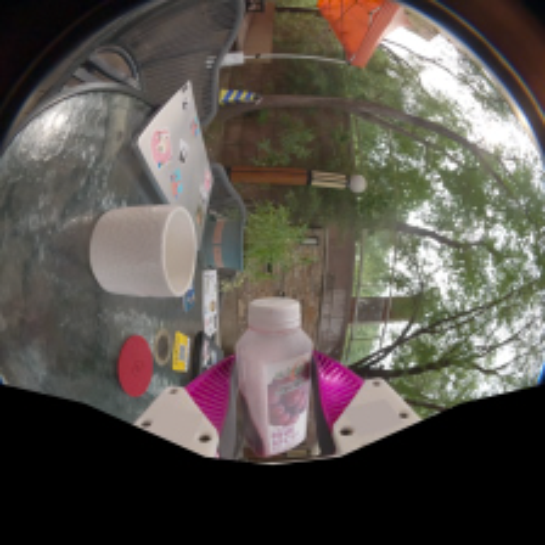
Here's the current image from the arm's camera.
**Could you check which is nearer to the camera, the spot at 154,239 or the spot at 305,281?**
spot at 154,239

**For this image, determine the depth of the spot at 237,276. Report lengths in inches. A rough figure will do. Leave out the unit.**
22

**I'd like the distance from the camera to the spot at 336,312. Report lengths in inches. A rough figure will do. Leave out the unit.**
139

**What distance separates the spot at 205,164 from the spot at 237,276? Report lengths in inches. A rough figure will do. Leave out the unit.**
12

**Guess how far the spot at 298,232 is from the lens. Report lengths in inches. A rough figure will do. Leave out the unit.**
23

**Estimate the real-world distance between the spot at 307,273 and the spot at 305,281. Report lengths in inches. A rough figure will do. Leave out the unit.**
5

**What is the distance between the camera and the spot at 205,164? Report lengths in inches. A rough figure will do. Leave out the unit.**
18

